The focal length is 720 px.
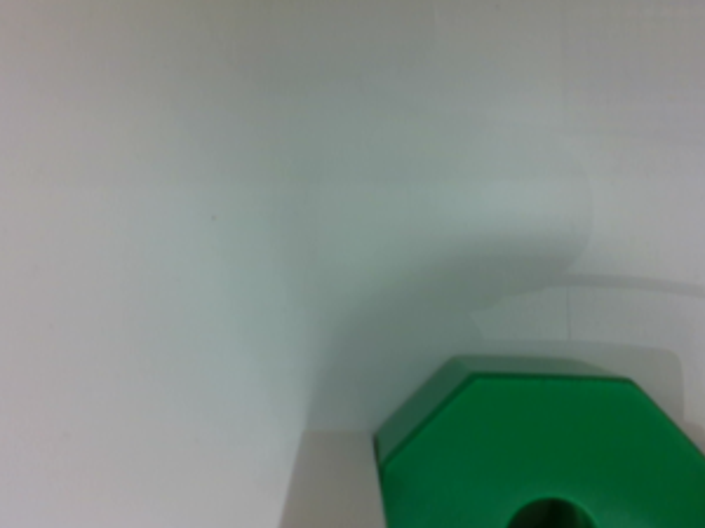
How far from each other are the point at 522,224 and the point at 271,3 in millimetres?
68

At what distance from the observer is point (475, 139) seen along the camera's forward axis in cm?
14.8

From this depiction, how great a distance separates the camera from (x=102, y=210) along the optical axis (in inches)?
5.78

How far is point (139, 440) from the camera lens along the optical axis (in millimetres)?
146

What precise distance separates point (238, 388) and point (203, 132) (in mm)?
53

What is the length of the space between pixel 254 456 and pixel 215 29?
0.09m

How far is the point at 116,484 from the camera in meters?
0.15

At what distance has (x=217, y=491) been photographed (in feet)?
0.48

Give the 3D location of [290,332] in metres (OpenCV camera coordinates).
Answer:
(-0.013, 0.014, 0.147)

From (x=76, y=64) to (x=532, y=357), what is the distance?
0.361 feet

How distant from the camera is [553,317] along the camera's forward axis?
0.15m

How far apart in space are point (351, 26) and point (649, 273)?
79 millimetres

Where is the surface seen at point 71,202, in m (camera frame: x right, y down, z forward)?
(-0.057, -0.012, 0.147)

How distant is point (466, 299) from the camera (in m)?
0.15

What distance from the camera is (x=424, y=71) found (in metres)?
0.15

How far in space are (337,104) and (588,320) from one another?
2.68 inches

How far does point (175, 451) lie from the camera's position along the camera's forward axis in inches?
5.77

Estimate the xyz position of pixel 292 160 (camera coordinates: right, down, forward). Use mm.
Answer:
(-12, -21, 148)
